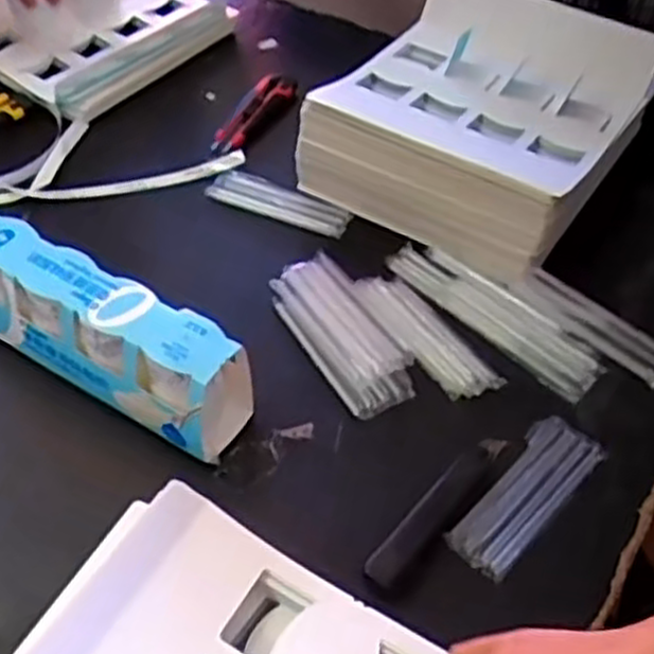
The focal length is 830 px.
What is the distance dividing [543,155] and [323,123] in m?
0.210

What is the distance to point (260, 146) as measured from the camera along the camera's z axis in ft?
2.973

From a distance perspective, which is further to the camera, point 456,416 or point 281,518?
point 456,416

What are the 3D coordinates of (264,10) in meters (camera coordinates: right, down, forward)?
(-0.084, -0.428, 1.147)

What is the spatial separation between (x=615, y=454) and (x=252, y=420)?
0.295 meters

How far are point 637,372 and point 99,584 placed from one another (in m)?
0.483

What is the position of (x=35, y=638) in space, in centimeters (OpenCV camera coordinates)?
(-16.2, 17.3, 45.8)

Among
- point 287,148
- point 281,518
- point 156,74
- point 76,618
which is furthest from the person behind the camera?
point 156,74

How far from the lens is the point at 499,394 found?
713 millimetres

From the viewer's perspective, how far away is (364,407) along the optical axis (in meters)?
0.699

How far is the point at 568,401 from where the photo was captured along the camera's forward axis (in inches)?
28.09

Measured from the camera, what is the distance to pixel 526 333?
74.3 cm

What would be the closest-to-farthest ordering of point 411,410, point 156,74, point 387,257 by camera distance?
1. point 411,410
2. point 387,257
3. point 156,74

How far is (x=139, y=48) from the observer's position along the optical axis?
38.74 inches

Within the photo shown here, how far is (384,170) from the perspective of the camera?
808 mm

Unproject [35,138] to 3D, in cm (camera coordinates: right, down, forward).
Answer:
(-32.6, -21.1, 94.6)

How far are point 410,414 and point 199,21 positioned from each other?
601 mm

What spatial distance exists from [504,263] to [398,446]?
0.703 feet

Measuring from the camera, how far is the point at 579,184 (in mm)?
809

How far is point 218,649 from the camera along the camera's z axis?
18.83 inches

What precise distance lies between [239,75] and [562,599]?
72.6cm

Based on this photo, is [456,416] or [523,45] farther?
[523,45]

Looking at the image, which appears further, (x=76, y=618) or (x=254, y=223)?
(x=254, y=223)
